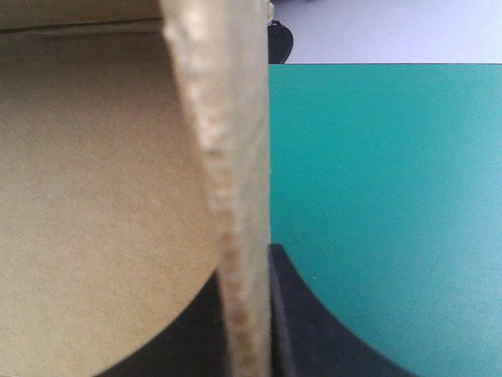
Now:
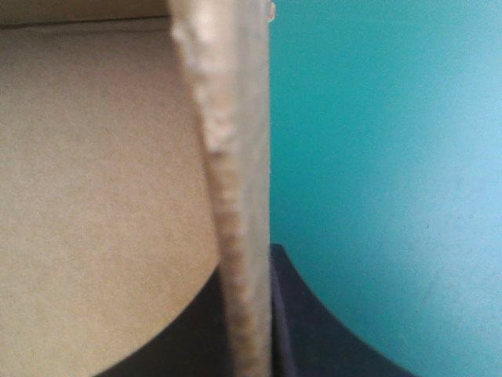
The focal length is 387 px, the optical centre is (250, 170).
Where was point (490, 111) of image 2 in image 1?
[483, 146]
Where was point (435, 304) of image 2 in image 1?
[447, 274]
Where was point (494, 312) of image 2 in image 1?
[487, 277]
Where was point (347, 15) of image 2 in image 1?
[380, 84]
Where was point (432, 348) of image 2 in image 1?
[445, 303]
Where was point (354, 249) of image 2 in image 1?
[388, 241]
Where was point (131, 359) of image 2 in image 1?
on the gripper
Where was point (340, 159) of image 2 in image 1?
[377, 181]
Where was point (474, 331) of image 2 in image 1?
[474, 290]
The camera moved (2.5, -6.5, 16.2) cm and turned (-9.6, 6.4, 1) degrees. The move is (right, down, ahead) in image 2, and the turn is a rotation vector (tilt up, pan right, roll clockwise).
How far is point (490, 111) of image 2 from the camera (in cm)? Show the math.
In image 1: (483, 146)
Lens distortion: small
Without the rotation = (483, 146) rotated by (9.6, -6.4, -1) degrees = (431, 79)
Shift in x = 431 - 490 = -59 px
Pixels from centre = 431 - 250 = 181 px
Depth = (focal length * move right - pixels from centre * move ahead) / shift = (387 * 2.5 - 181 * 16.2) / (-59) = (967.5 - 2932.2) / (-59) = -1964.7 / (-59) = 33.3 cm
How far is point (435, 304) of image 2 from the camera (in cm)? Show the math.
In image 1: (447, 274)
Lens distortion: small
Without the rotation = (447, 274) rotated by (9.6, -6.4, -1) degrees = (392, 201)
Shift in y = 201 - 304 = -103 px
Pixels from centre = 201 - 170 = 31 px
Depth = (focal length * move down - pixels from centre * move ahead) / shift = (387 * (-6.5) - 31 * 16.2) / (-103) = (-2515.5 - 502.2) / (-103) = -3017.7 / (-103) = 29.3 cm
